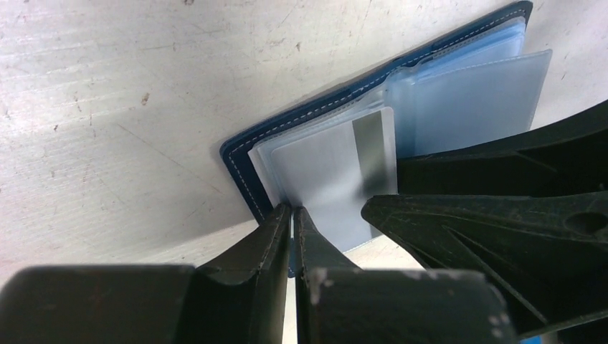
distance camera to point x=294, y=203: 14.7 centimetres
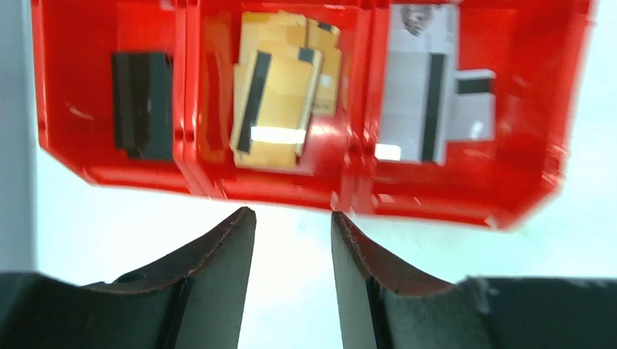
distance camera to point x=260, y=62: 27.3 centimetres
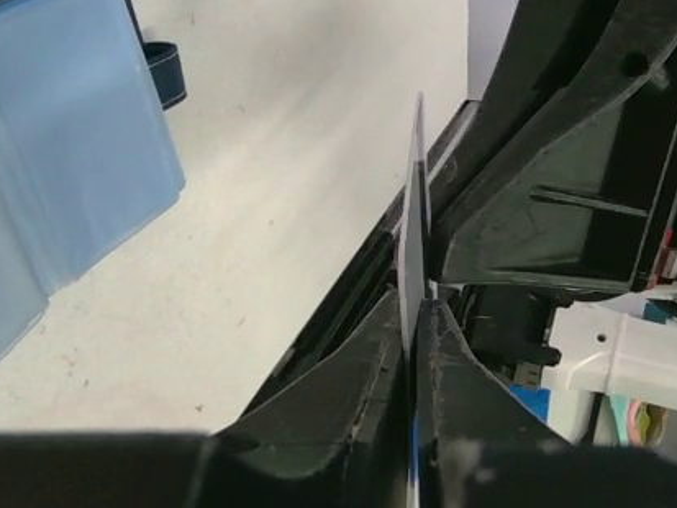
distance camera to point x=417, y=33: 55.9 centimetres
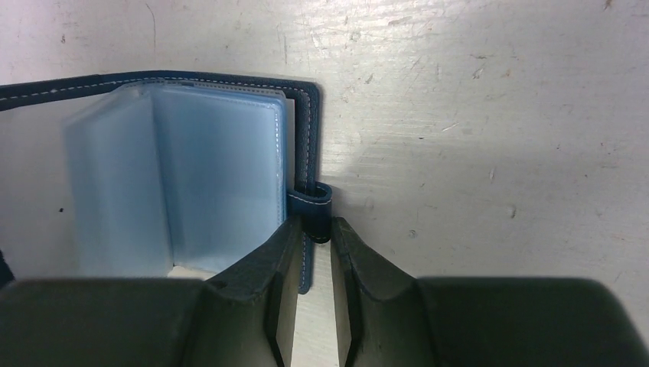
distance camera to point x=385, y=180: 13.5 centimetres
